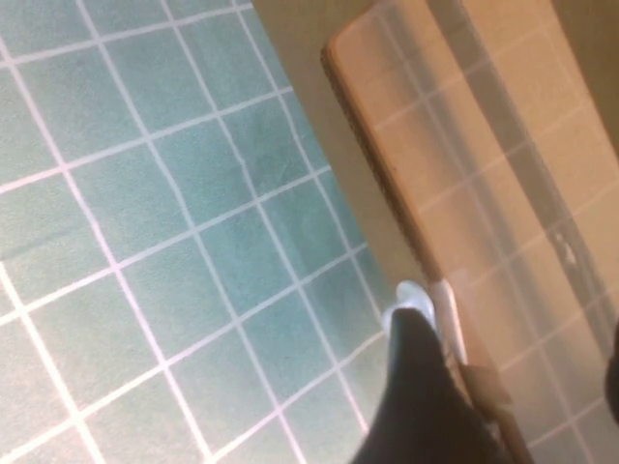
The surface at (174, 260) sits 28 cm from the camera.
Taking depth into account, the surface at (163, 122) and the surface at (309, 394) are 16 cm apart.
Between the surface at (309, 394) and the surface at (124, 317), the more distant from the lens is the surface at (309, 394).
Of the surface at (163, 122) and the surface at (41, 366), the one nearer the lens is the surface at (41, 366).
